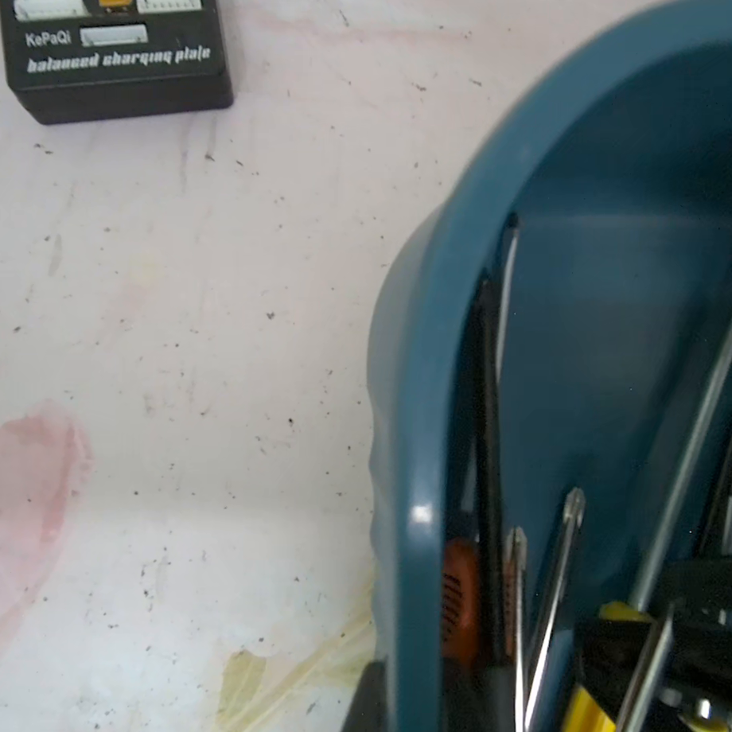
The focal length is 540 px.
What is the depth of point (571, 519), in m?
0.158
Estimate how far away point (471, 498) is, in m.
0.133
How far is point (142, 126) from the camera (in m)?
0.195
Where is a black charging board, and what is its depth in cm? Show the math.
Position in the image: (95, 60)
Opposite edges: (0, 25), (217, 6)
Size in the image = √((217 - 0)² + (25 - 6)²) = 218 px
True size ≈ 7.0 cm
Distance = focal length · true size / size in the image = 540 · 7.0 / 218 = 17.3 cm
